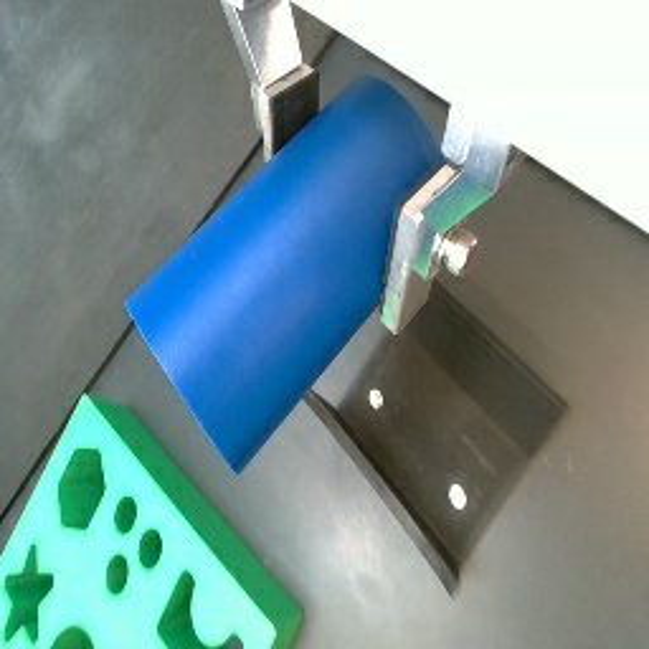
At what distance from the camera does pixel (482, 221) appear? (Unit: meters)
roughly 0.31 meters
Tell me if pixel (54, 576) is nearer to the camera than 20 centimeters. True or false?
false
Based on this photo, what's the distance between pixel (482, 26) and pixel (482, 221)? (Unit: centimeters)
roughly 27 centimeters
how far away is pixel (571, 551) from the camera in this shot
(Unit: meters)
roughly 0.25 meters
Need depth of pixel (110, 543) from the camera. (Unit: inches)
roughly 12 inches
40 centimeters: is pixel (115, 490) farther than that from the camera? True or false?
false
